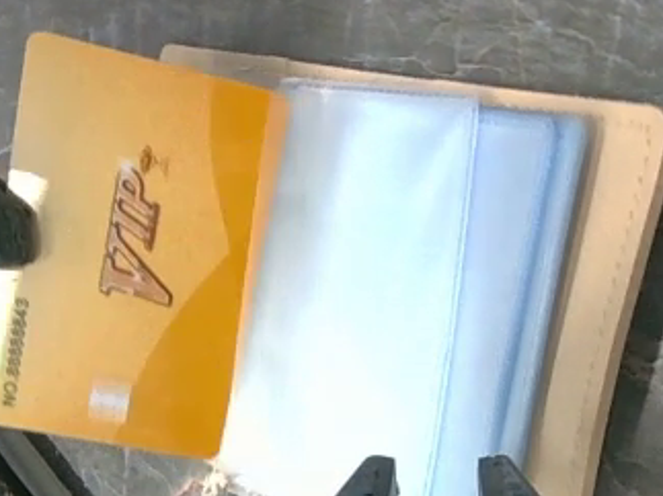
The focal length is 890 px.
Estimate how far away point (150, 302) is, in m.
0.196
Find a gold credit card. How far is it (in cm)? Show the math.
Position in the image: (144, 162)
Edges: (96, 439), (160, 63)
Apparent size = √((160 − 96)² + (439 − 63)²) = 381 px
Physical size ≈ 8.4 cm
Distance = focal length × physical size ÷ apparent size = 890 × 8.4 ÷ 381 = 19.6 cm
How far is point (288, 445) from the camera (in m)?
0.199
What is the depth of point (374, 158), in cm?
18.2
